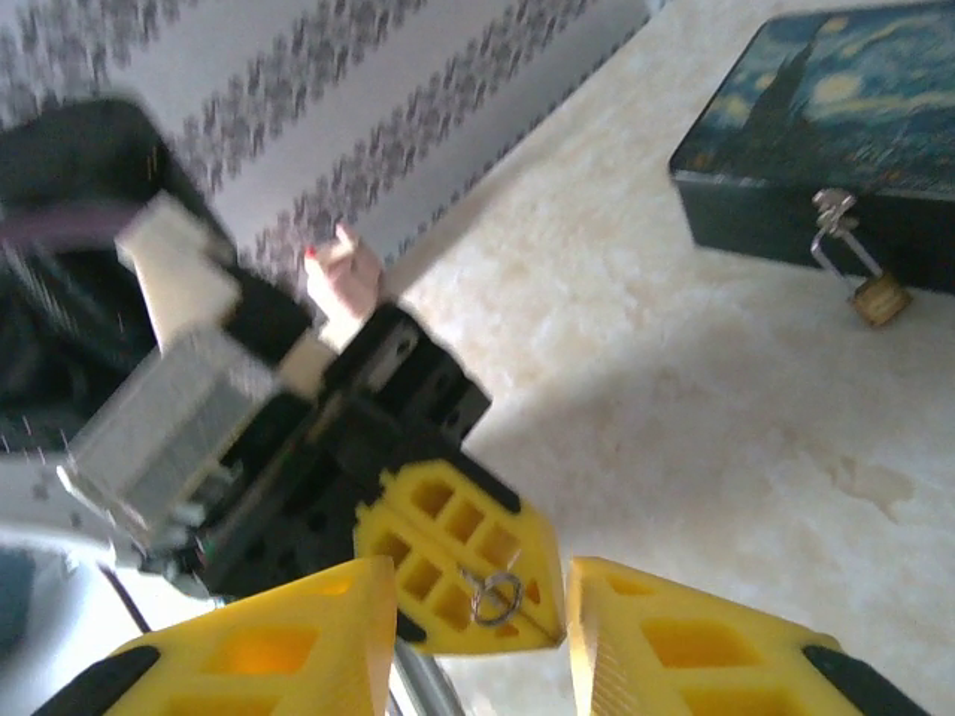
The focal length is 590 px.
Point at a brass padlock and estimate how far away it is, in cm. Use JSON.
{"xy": [881, 299], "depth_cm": 37.3}
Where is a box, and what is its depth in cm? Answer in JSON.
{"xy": [837, 100], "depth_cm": 39.1}
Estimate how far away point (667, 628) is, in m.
0.071
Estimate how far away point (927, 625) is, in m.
0.293
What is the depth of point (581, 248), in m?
0.558
